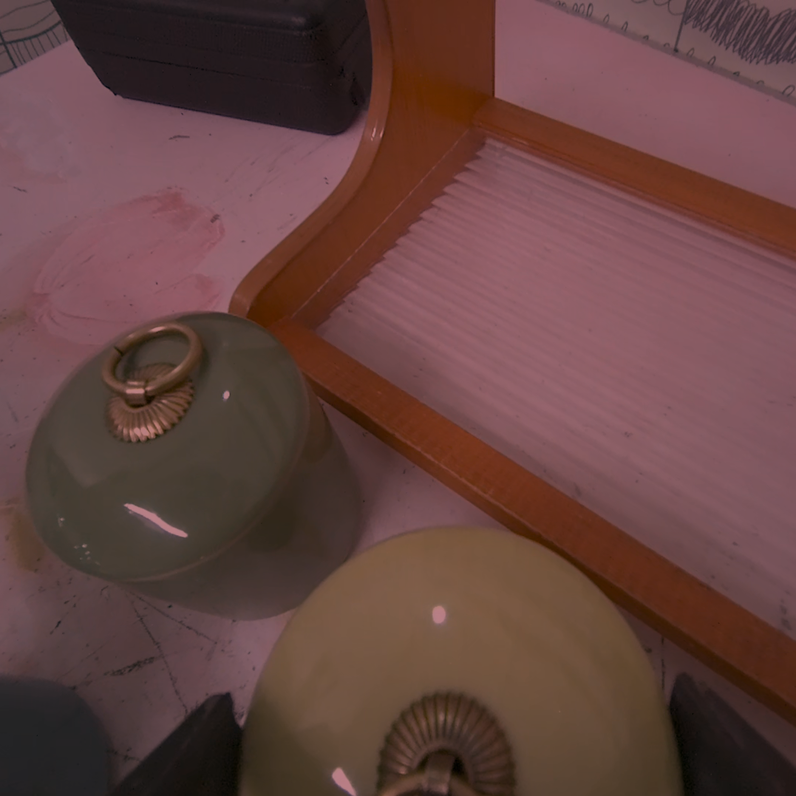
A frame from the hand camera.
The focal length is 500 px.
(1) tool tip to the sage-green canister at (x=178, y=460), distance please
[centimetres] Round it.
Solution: 8
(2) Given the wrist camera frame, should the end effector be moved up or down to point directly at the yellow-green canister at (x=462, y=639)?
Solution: up
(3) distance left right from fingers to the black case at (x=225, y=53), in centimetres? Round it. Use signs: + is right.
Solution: -13
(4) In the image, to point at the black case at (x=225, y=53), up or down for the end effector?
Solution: up
